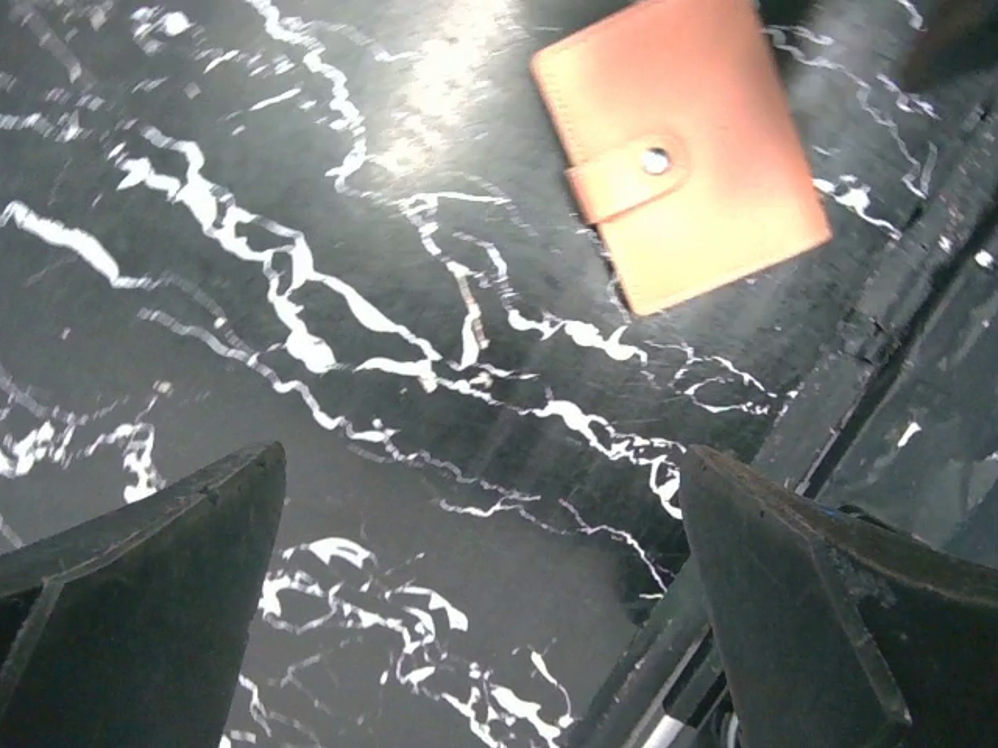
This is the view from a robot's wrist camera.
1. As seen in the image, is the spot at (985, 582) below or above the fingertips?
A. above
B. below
B
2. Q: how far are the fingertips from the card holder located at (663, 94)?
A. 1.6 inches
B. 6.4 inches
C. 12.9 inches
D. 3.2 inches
B
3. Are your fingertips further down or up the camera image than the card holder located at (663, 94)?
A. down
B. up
A
